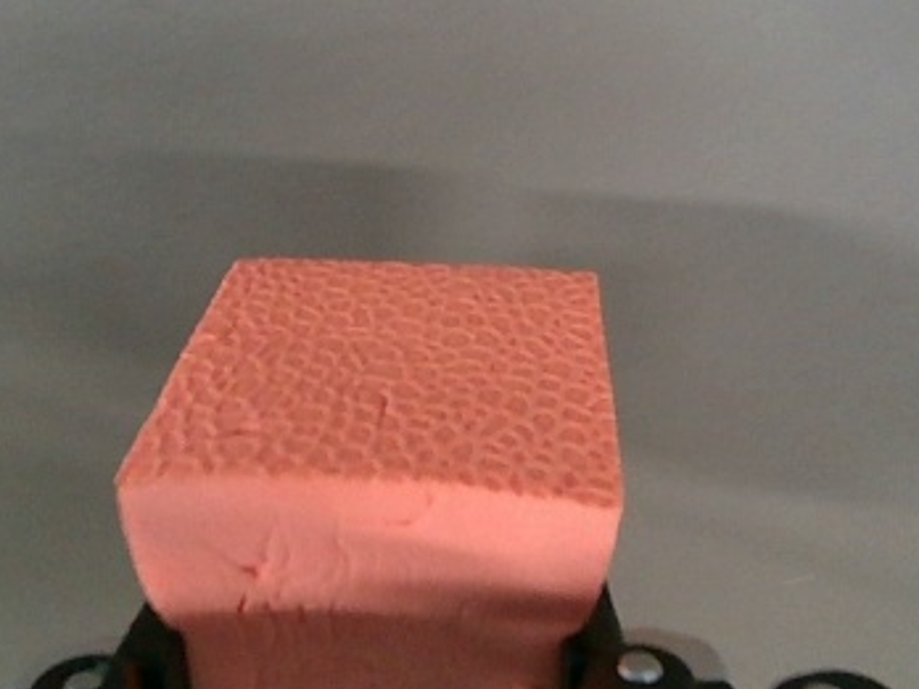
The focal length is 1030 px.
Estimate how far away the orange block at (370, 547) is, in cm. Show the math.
Physical size: about 5.7 cm
Edge pixels: (130, 547), (611, 547)
Size in pixels = 611 - 130 = 481 px
Distance from the camera = focal length * physical size / size in pixels = 1030 * 5.7 / 481 = 12.2 cm
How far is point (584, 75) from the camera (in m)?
0.225
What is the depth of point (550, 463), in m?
0.123
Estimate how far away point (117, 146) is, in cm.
25.3
